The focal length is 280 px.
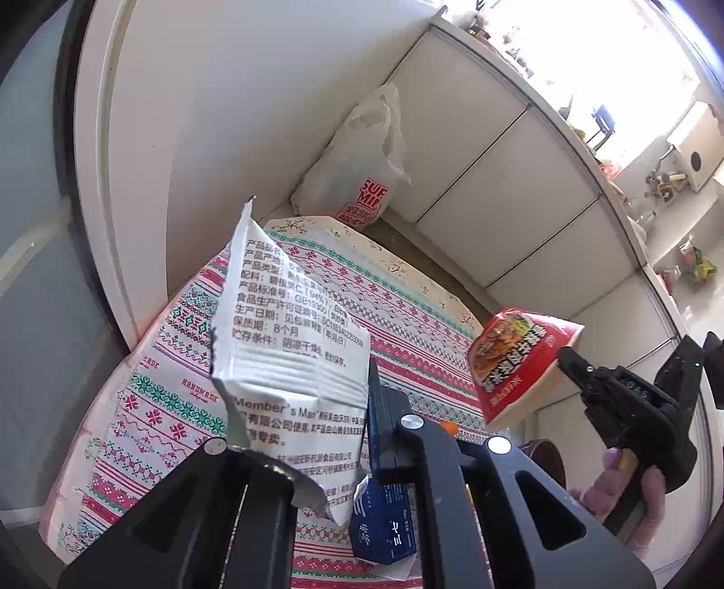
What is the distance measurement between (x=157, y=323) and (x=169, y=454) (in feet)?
0.470

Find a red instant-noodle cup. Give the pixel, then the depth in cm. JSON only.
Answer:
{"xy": [516, 363], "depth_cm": 23.8}

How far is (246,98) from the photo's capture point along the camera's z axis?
11.96 inches

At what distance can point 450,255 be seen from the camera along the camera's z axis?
1078 mm

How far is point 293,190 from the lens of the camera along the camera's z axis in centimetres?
83.0

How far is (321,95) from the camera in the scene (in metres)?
0.487

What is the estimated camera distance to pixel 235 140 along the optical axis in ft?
1.211

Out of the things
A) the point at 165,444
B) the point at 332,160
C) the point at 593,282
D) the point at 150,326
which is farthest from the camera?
the point at 593,282

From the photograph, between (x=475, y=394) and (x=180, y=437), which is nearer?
(x=180, y=437)

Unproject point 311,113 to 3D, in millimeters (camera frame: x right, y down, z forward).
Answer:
(-100, -418, 521)

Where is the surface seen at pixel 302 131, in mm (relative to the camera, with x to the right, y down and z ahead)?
(-127, -391, 555)

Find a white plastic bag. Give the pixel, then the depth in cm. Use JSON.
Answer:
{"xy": [358, 181], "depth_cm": 77.1}

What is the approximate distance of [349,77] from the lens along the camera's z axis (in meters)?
0.507

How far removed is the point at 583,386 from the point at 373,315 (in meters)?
0.316

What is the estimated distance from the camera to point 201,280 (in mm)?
311

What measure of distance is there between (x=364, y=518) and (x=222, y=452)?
256 mm

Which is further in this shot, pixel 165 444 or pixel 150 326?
pixel 150 326

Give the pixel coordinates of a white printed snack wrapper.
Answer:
(290, 345)

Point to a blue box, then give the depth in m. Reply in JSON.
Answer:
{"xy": [385, 526], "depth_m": 0.211}

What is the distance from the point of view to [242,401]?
51 millimetres

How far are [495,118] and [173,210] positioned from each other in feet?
2.989
